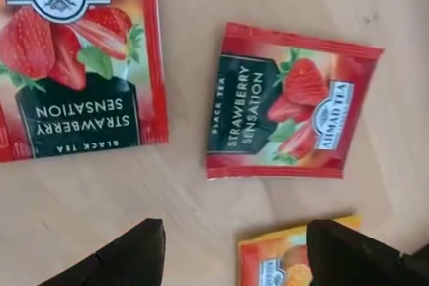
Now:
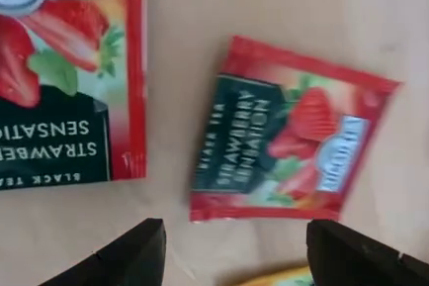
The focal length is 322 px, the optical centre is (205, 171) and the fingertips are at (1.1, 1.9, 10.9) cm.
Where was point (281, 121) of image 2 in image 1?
[276, 89]
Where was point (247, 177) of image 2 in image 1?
[252, 139]
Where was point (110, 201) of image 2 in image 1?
[141, 162]
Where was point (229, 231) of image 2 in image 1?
[242, 187]
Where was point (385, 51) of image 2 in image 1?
[364, 23]
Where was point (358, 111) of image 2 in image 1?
[344, 77]
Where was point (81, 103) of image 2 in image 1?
[116, 85]
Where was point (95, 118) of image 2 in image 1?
[126, 96]
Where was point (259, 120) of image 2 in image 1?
[256, 90]
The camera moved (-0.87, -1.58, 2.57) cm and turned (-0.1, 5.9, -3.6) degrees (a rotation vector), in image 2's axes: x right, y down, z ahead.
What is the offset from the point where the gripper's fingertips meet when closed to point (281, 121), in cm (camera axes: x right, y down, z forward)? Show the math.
Same point in image 1: (276, 89)
Lens distortion: small
Corrected for the turn = (276, 89) rotated by (0.1, -5.9, 3.6) degrees = (247, 93)
Disparity in x = 247 - 281 = -34 px
Pixels from centre = 247 - 205 = 42 px
Depth = (focal length * move right - pixels from centre * move ahead) / disparity = (322 * (-0.87) - 42 * 2.57) / (-34) = (-280.14 - 107.94) / (-34) = -388.08 / (-34) = 11.4 cm
Right of the camera = (x - centre x) * depth / focal length = (281 - 205) * 11.4 / 322 = 2.7 cm
Down from the camera = (y - centre y) * depth / focal length = (121 - 171) * 11.4 / 322 = -1.8 cm
From the fingertips = (right, down, depth) - fingertips = (2.7, -1.8, 11.4) - (1.1, 1.9, 10.9) = (1.6, -3.7, 0.5) cm
Between the fingers? no
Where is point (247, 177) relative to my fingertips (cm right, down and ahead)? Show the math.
Same point in image 1: (252, 139)
Lens distortion: small
Corrected for the turn = (252, 139) rotated by (0.1, -5.9, 3.6) degrees = (220, 141)
Disparity in y = 141 - 177 = -36 px
Pixels from centre = 141 - 171 = -30 px
Depth = (focal length * move down - pixels from centre * move ahead) / disparity = (322 * (-1.58) - (-30) * 2.57) / (-36) = (-508.76 - (-77.1)) / (-36) = -431.66 / (-36) = 12.0 cm
Right of the camera = (x - centre x) * depth / focal length = (247 - 205) * 12.0 / 322 = 1.6 cm
Down from the camera = (y - centre y) * depth / focal length = (177 - 171) * 12.0 / 322 = 0.2 cm
From the fingertips = (right, down, depth) - fingertips = (1.6, 0.2, 12.0) - (1.1, 1.9, 10.9) = (0.5, -1.7, 1.1) cm
Between the fingers? no
